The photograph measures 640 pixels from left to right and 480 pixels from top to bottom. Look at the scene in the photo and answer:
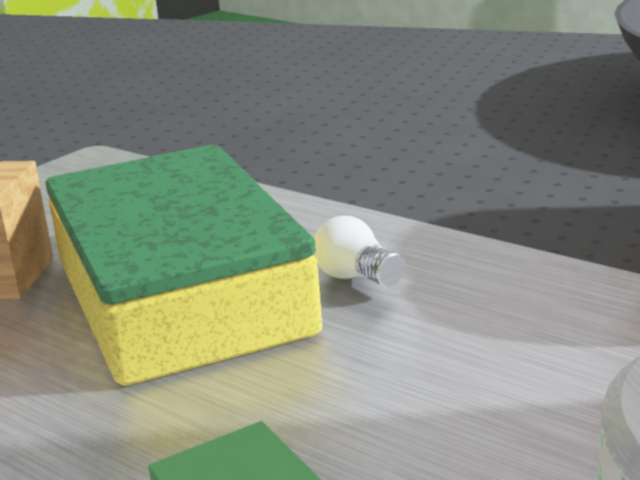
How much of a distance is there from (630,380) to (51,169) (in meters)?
0.327

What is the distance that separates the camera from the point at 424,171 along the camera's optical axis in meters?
0.462

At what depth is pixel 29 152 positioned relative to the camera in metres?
0.523

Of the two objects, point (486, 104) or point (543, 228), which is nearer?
point (543, 228)

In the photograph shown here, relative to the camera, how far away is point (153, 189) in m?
0.366

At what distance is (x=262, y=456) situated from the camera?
231 mm

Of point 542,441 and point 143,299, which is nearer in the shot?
point 542,441

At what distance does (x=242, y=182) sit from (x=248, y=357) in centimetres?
6.9

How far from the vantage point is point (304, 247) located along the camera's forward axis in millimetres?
318

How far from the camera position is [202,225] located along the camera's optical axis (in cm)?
33.4

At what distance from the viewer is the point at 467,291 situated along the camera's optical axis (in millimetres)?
353

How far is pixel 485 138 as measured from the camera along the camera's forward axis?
49.5 cm

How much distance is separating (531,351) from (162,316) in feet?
0.360

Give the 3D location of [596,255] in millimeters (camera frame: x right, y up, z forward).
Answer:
(98, -5, 377)

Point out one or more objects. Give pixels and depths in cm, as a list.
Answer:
- sponge [182, 262]: 31.0 cm

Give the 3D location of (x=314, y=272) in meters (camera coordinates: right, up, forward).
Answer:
(-0.002, -0.010, 0.323)

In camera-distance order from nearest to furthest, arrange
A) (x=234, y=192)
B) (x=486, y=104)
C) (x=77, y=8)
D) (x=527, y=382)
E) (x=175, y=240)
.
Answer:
(x=527, y=382) < (x=175, y=240) < (x=234, y=192) < (x=486, y=104) < (x=77, y=8)

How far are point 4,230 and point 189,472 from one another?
164mm
